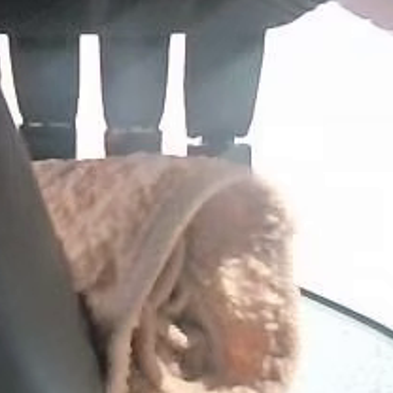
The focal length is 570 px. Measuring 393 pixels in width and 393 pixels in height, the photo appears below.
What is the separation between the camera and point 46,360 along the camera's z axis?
2.60 inches

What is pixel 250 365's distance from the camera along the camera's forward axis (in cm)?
9.4

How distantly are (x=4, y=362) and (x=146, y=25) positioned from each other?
4.6cm

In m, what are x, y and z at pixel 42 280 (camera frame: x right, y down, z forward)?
(-0.018, 0.010, 0.065)

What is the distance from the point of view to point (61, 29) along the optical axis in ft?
0.233

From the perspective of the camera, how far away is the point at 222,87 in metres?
0.118

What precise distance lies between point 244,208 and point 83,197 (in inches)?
1.00

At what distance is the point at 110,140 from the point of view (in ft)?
0.421

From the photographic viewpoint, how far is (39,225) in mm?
65

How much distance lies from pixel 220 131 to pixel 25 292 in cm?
7.3

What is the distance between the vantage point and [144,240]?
81 mm

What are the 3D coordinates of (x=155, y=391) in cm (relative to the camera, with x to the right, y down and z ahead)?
(-0.6, 2.9, 8.5)

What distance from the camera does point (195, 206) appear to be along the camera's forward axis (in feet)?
0.276

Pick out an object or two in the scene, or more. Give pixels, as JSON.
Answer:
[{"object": "cloth", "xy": [184, 309]}]
